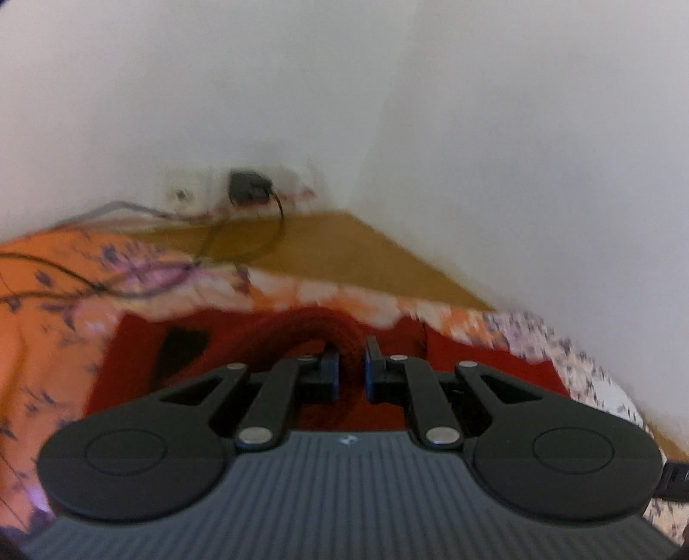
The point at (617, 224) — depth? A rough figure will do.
360 millimeters

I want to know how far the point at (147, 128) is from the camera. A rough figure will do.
329 millimeters

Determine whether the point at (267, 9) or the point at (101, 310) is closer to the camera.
The point at (101, 310)

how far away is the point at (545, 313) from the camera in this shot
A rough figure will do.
465 millimeters

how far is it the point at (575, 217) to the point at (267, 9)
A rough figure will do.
558 millimeters

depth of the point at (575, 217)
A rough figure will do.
409 millimeters

